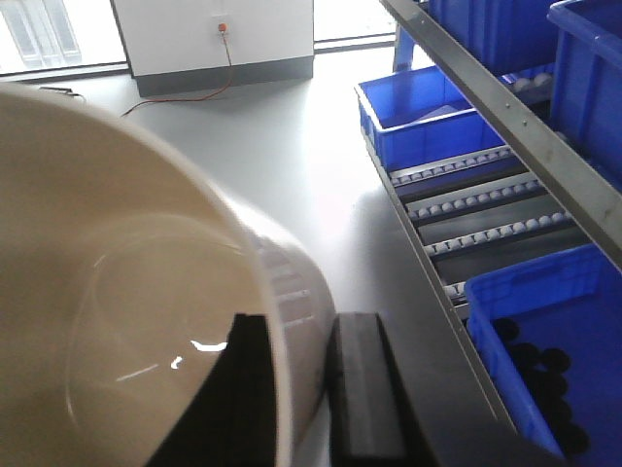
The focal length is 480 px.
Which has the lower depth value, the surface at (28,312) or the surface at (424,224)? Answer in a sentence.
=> The surface at (28,312) is closer.
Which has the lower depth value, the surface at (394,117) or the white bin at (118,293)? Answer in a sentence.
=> The white bin at (118,293) is closer.
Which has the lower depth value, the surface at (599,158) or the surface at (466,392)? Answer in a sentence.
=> The surface at (599,158) is closer.
